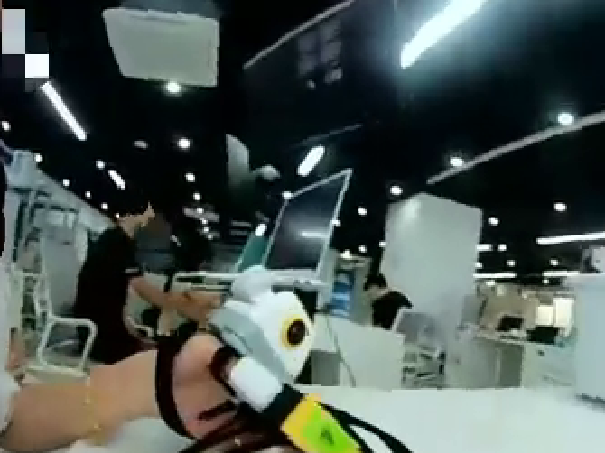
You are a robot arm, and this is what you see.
Relative to the spot at (481, 351), how far back does the spot at (542, 184) sit (metres)? -> 0.70 m
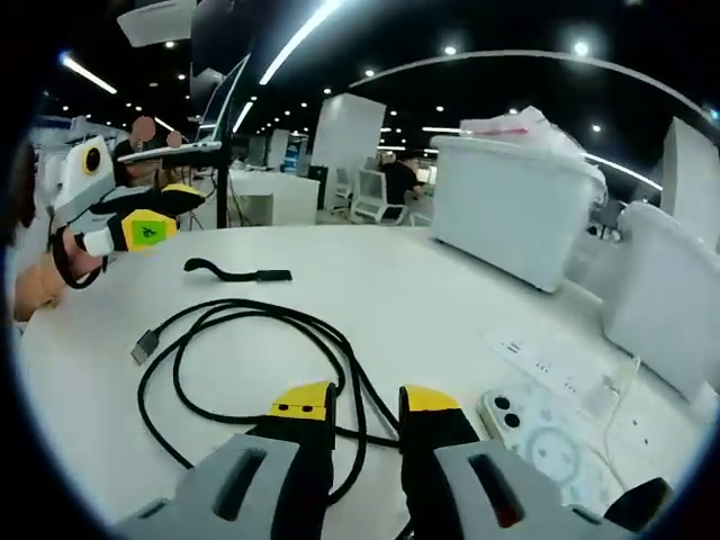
Relative to the spot at (242, 303), how far back does the spot at (486, 123) sit (metres)? -> 0.26 m
